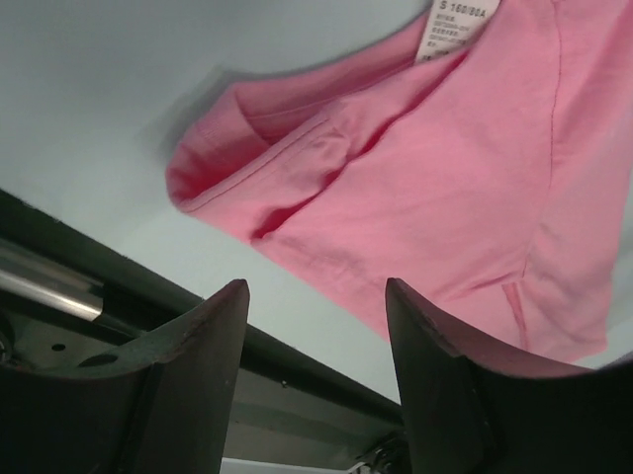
Laterally, the small white label at (456, 22) lies away from the gripper tips by 2.4 inches to the right.
The small white label at (456, 22) lies ahead of the gripper tips, along the gripper axis, by 3.6 inches.
The pink cloth at (465, 173) sits 5.0 inches from the gripper's fingertips.
